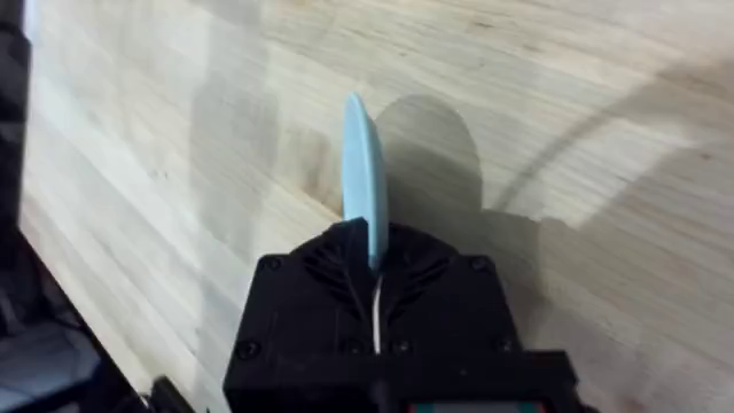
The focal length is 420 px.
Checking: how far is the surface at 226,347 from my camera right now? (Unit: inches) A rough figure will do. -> 16 inches.
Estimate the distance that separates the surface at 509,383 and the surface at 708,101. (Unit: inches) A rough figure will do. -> 6 inches.
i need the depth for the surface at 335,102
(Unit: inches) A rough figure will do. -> 11 inches.
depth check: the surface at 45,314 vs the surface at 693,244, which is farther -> The surface at 45,314.
